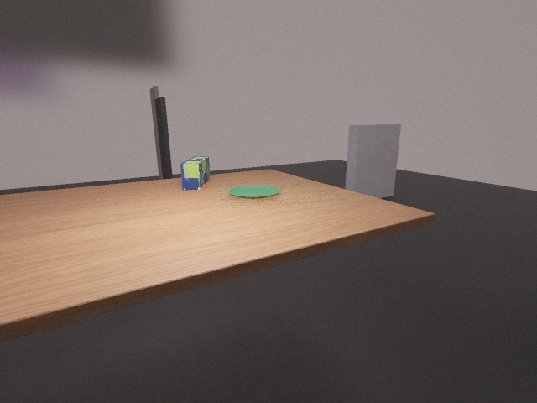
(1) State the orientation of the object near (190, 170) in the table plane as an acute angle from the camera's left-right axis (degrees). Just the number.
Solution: 89
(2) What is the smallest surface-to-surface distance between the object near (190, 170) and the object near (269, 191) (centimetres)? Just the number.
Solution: 15
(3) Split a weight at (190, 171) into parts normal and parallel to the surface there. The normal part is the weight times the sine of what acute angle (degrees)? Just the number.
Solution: 0
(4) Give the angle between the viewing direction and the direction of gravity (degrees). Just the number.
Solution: 75
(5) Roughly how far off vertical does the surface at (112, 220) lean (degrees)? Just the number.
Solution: 90
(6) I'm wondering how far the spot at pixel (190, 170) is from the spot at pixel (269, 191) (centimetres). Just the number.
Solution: 34
